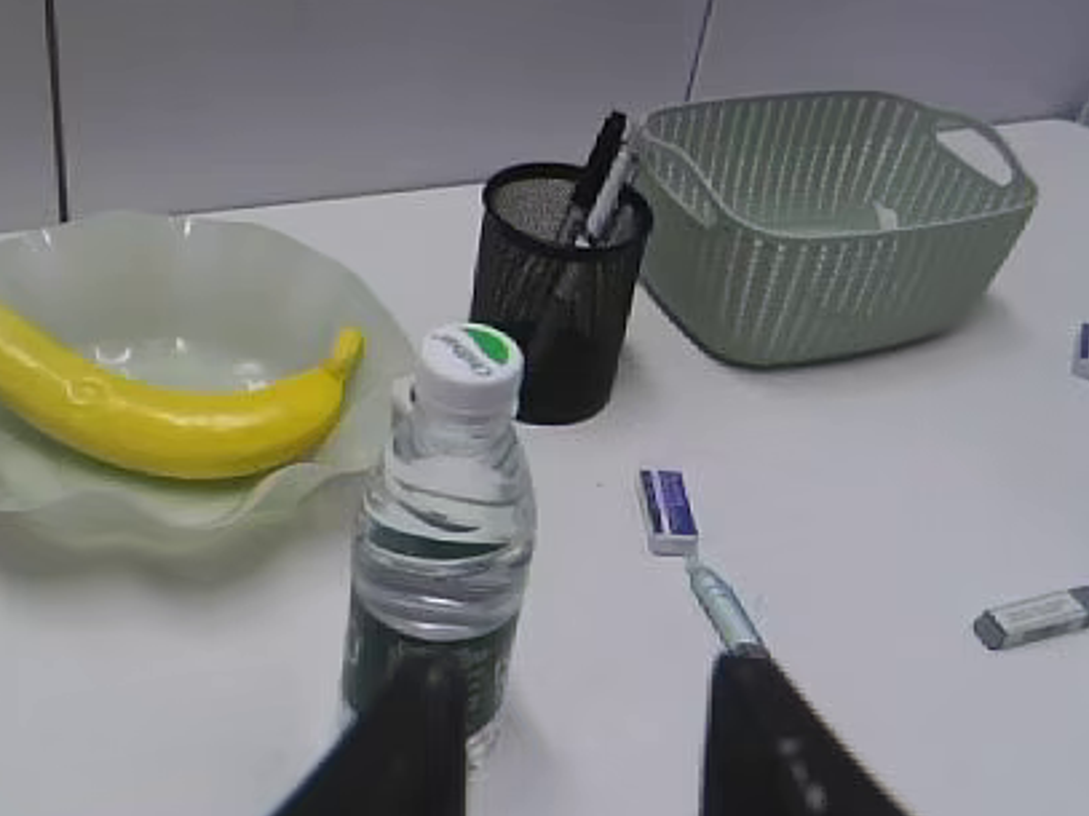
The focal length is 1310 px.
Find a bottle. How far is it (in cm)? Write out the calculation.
Pixel: (442, 555)
Endpoints: (362, 506), (534, 543)
Size in the image = √((534 − 362)² + (543 − 506)²) = 176 px
Actual size ≈ 5.6 cm
Distance from the camera = focal length × actual size / size in the image = 1310 × 5.6 / 176 = 41.7 cm
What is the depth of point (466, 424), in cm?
39.4
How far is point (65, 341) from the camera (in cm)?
60.9
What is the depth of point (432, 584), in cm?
41.5
